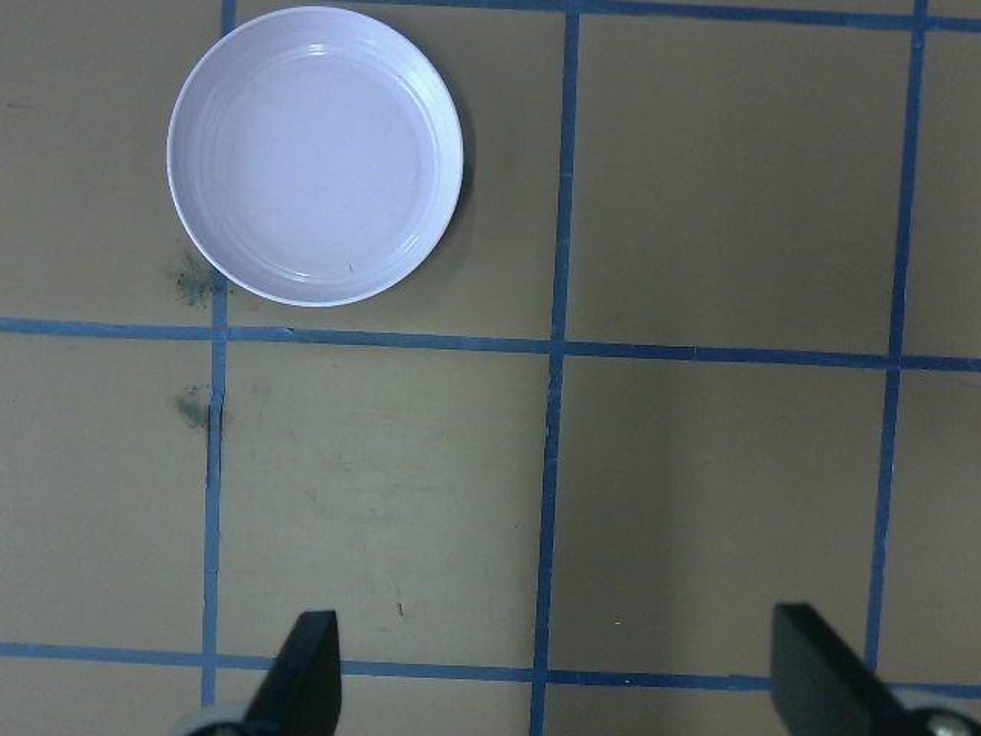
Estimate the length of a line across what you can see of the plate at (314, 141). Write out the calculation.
True span ≈ 19.7 cm
Edge pixels: (167, 157), (462, 157)
Span in the image = 462 − 167 = 295 px
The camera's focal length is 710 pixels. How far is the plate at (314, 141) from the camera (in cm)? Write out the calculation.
Depth = focal length × true span ÷ span in the image = 710 × 19.7 ÷ 295 = 47.4 cm
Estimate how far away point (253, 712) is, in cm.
11.0
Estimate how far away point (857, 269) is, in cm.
49.7
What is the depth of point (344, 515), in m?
0.506
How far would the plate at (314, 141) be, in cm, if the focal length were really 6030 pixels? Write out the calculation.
Depth = focal length × true span ÷ span in the image = 6030 × 19.7 ÷ 295 = 402.7 cm
